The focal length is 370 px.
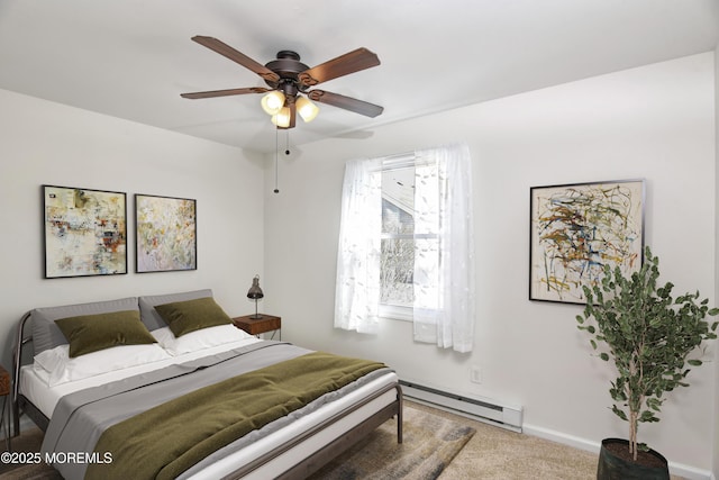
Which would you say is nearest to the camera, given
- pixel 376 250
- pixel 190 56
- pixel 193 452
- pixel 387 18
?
pixel 193 452

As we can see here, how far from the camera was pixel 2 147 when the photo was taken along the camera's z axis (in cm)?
282

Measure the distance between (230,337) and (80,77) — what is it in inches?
92.6

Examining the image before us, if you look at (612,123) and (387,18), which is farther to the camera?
(612,123)

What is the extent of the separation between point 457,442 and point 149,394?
211 centimetres

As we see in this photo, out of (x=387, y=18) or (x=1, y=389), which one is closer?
(x=387, y=18)

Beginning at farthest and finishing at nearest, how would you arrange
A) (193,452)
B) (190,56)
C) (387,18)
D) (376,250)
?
(376,250) → (190,56) → (387,18) → (193,452)

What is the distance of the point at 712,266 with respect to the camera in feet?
7.41

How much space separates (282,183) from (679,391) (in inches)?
161

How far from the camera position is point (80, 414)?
79.9 inches

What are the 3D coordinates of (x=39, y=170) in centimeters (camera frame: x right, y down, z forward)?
(-260, -57, 300)

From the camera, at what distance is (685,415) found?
7.55ft

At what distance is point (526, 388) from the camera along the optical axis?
113 inches

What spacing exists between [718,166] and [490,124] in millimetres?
1447

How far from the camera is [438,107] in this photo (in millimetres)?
3182

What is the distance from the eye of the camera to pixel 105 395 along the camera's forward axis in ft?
7.29

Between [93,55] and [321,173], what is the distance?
2.29 meters

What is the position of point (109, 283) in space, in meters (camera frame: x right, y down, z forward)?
(-2.32, 0.41, 3.41)

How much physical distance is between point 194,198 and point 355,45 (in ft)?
8.79

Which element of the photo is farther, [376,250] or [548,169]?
[376,250]

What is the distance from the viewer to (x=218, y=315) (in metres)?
3.61

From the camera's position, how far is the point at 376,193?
12.2ft

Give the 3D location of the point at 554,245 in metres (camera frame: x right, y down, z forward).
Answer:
(1.44, 0.04, 2.72)
